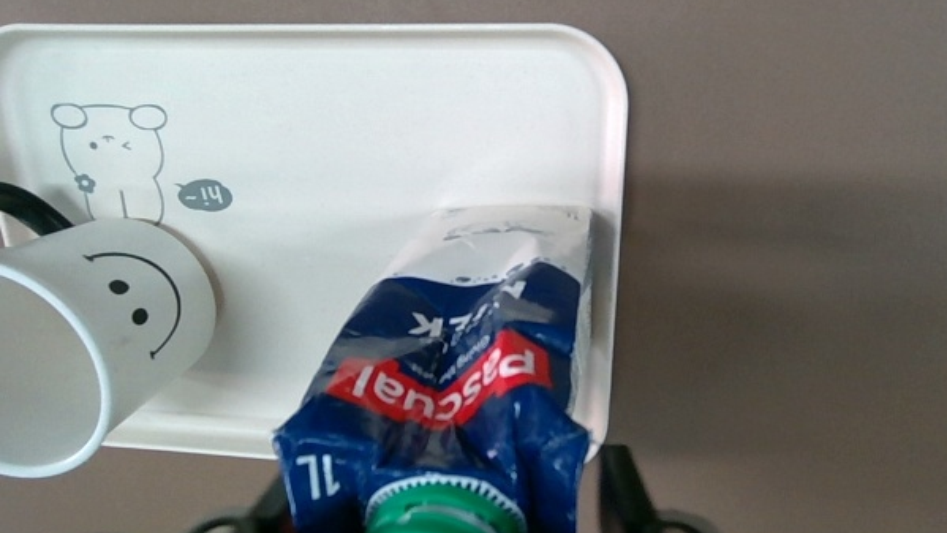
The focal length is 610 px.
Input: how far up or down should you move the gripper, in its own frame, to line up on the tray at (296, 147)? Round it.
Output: Up: 4 inches
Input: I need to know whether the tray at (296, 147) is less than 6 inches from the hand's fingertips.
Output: No
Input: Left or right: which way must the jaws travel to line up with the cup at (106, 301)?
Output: Left
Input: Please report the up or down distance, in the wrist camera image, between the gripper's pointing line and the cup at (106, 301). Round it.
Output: Up: 1 inch
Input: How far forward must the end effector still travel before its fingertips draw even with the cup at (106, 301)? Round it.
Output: 3 inches
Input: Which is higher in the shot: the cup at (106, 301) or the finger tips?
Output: The cup at (106, 301)
